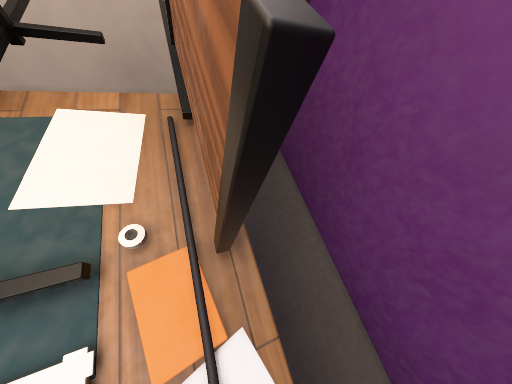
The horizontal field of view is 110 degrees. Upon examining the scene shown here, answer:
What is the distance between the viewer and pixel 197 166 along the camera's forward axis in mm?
470

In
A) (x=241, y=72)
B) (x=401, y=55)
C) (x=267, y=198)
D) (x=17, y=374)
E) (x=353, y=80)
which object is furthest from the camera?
(x=267, y=198)

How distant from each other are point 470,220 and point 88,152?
1121 millimetres

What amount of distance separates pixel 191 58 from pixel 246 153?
0.311m

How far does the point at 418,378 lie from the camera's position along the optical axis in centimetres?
83.2

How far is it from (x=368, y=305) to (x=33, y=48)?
261.8cm

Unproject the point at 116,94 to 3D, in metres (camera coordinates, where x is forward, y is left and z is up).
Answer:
(0.527, 0.409, 0.286)

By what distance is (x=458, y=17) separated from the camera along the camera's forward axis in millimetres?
539

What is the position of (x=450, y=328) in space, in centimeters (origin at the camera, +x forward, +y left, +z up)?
(68.7, -74.4, -52.2)

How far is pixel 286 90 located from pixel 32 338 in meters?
0.463

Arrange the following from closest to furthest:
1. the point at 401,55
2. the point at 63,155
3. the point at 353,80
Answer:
the point at 63,155 → the point at 401,55 → the point at 353,80

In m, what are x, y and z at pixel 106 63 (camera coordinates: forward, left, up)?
(1.345, 1.119, 0.962)

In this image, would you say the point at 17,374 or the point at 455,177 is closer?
the point at 17,374

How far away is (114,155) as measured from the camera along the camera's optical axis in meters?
0.429

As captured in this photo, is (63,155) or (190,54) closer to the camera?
(190,54)

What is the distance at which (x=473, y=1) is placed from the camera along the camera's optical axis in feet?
1.670

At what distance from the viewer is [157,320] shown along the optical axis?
29.8cm

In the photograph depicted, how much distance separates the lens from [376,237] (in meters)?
0.907

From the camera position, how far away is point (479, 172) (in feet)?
1.814

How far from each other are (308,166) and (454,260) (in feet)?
2.814

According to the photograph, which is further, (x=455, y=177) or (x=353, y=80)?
(x=353, y=80)

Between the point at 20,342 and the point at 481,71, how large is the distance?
1.164 meters

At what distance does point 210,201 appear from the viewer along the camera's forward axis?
43.1cm
